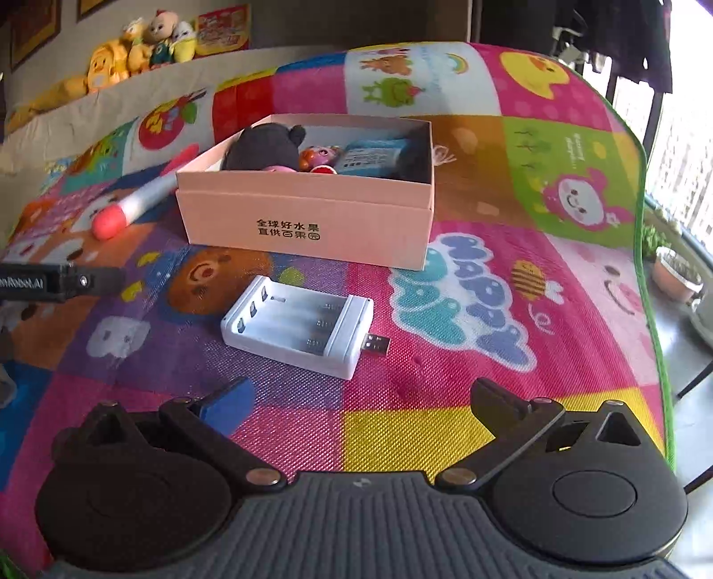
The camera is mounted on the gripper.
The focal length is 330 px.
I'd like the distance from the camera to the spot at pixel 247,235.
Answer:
~25 cm
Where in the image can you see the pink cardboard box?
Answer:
308,218
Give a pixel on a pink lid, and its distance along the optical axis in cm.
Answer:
pink lid not visible
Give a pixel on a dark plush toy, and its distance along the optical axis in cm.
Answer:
263,148, 27 cm
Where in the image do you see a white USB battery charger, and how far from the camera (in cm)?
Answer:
298,332, 18 cm
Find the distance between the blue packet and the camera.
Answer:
~30 cm
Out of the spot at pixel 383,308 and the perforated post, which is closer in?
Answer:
not found
